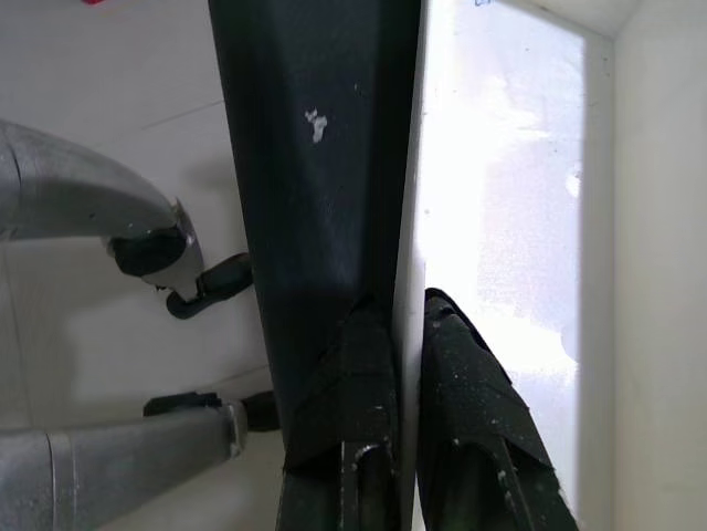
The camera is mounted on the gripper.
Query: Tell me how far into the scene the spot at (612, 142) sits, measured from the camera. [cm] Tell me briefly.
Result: Looks like 18.9 centimetres.
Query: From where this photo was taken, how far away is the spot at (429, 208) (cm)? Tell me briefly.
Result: The spot at (429, 208) sits about 7.9 centimetres away.
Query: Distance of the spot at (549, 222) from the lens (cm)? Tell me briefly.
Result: 17.1 centimetres.
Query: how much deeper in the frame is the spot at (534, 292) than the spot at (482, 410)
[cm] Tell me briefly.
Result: About 9.9 centimetres.
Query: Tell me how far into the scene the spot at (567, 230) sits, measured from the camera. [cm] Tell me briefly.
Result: It's about 17.3 centimetres away.
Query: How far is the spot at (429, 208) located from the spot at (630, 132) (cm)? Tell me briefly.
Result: That's roughly 15.0 centimetres.
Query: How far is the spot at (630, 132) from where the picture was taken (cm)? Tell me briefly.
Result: Around 18.3 centimetres.
